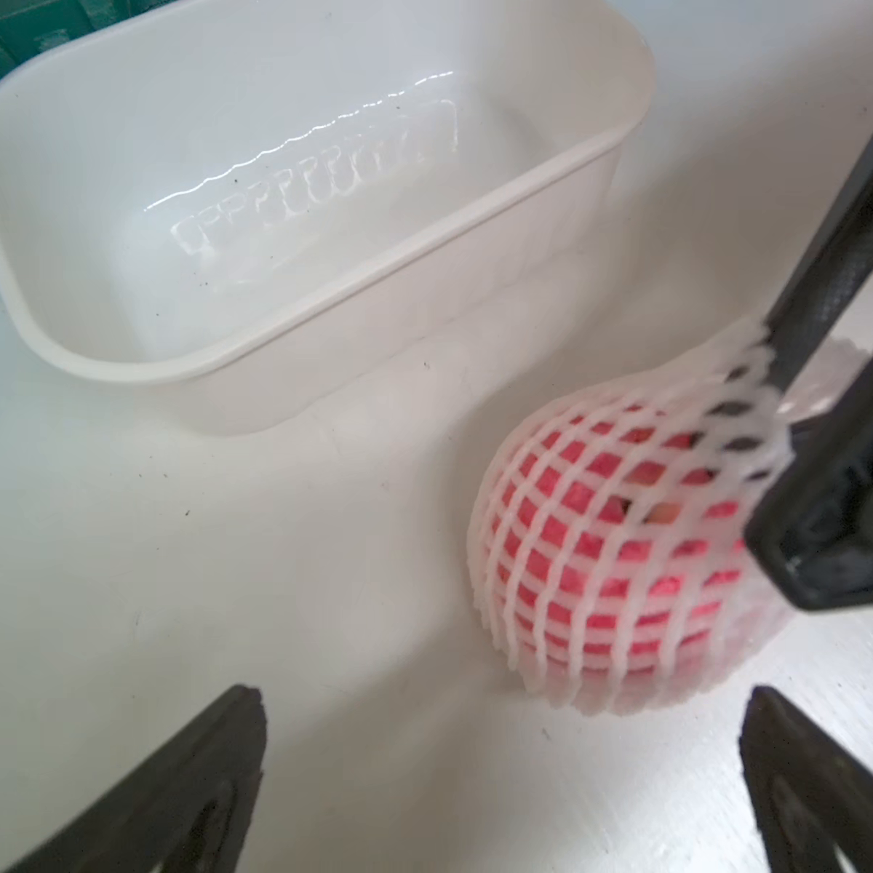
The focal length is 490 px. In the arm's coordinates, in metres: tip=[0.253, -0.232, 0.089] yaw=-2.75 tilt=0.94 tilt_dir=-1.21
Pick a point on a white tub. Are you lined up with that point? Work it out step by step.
White tub: pixel (255, 183)
Where the gripper would land if it went straight down: (496, 703)
Error right in the picture ≈ -0.123 m
Error up in the picture ≈ 0.219 m
Picture right, in the arm's axes = (cos(yaw), sin(yaw)) = (cos(-2.75), sin(-2.75)) = (-0.924, -0.382)
Picture up, in the arm's axes = (-sin(yaw), cos(yaw)) = (0.382, -0.924)
Move = error right · picture right + error up · picture up = -0.123 · (-0.924, -0.382) + 0.219 · (0.382, -0.924) = (0.197, -0.155) m
New position = tip + move = (0.253, -0.232) + (0.197, -0.155) = (0.450, -0.387) m
Length of the move = √(0.197² + (-0.155)²) = 0.251 m
Lined up (within 0.02 m)? 0.251 ≥ 0.02, so no
